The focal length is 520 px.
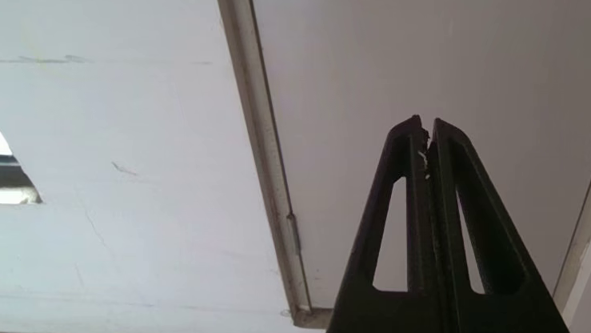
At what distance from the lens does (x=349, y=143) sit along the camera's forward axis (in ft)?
2.587

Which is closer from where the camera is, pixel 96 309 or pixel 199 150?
pixel 199 150

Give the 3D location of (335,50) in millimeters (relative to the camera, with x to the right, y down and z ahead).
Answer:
(55, -155, 686)

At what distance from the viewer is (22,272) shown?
115.1cm

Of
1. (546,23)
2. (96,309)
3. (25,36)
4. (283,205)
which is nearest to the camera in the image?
(546,23)

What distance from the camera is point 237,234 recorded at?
3.067 feet

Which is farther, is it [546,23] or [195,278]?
[195,278]

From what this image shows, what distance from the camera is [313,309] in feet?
3.626

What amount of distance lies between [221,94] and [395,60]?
0.243m

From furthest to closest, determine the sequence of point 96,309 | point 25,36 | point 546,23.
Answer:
point 96,309, point 25,36, point 546,23

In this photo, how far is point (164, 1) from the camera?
659 millimetres

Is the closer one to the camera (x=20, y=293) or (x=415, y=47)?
(x=415, y=47)

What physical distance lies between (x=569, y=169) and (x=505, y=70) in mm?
210

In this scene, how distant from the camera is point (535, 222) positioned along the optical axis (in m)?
0.820

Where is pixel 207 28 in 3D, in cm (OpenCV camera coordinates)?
(-10.6, -17.4, 67.2)

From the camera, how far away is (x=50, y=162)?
35.26 inches

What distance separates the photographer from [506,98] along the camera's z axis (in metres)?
0.679

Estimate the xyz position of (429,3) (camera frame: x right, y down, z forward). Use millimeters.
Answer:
(164, -201, 615)

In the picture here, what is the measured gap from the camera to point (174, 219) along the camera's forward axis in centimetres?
93.6

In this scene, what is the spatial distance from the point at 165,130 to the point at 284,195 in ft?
0.720

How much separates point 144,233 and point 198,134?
0.278 metres

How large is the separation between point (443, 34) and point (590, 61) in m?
0.196

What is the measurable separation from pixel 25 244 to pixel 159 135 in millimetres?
448
